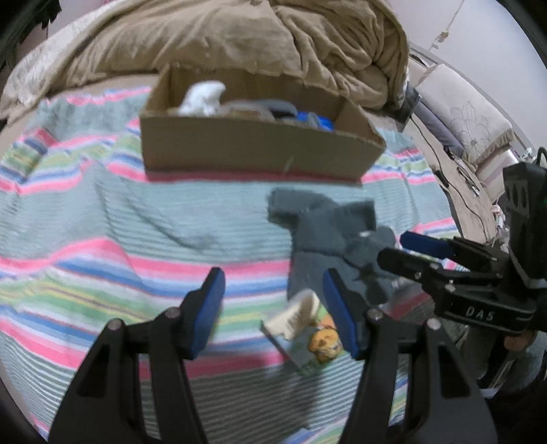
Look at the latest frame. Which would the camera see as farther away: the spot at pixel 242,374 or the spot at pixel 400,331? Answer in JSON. {"answer": "spot at pixel 242,374"}
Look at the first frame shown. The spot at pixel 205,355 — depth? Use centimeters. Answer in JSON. {"answer_cm": 11.9}
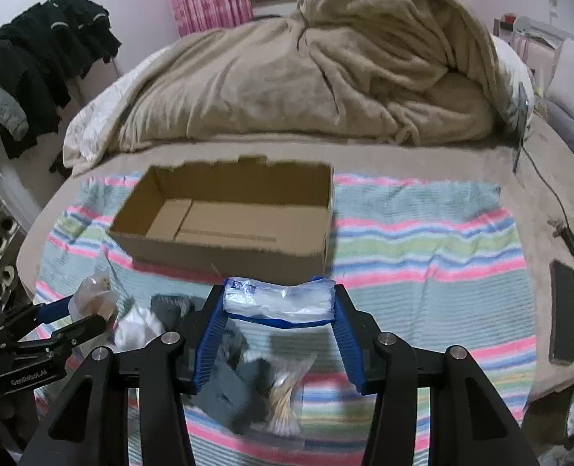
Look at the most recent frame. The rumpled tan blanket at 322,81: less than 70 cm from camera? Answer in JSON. {"answer": true}
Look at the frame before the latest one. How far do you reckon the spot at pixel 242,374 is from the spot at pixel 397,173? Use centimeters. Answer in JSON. {"answer_cm": 34.2}
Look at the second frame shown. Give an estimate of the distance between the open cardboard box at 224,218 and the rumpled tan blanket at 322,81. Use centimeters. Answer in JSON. {"answer_cm": 31.4}
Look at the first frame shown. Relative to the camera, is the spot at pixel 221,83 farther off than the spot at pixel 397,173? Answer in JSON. {"answer": false}
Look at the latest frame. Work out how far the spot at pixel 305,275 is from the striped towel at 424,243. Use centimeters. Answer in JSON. {"answer_cm": 14.7}
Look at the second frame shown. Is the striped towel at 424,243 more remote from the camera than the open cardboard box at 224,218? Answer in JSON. {"answer": false}
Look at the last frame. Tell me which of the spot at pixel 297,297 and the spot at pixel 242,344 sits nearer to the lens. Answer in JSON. {"answer": "spot at pixel 297,297"}
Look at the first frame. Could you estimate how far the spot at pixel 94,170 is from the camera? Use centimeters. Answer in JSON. {"answer_cm": 12.9}
